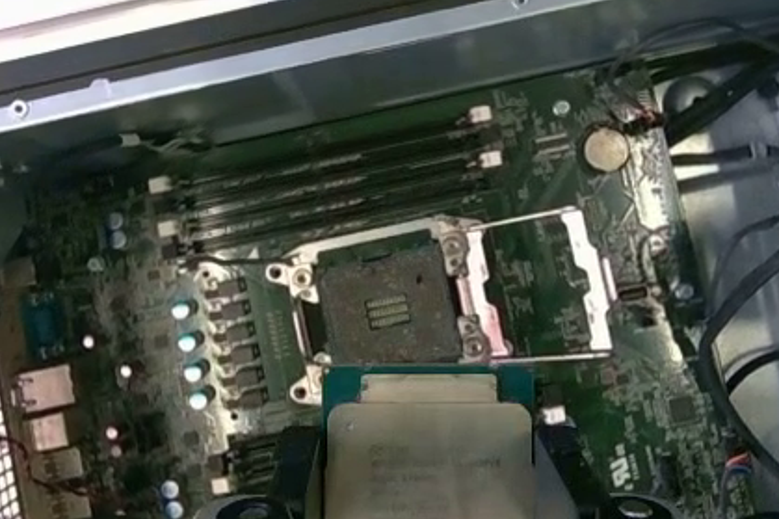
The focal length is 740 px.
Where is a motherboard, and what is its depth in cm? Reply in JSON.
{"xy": [495, 226], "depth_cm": 34.0}
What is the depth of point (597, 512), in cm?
11.3
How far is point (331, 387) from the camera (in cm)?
15.5
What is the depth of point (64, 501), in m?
0.32
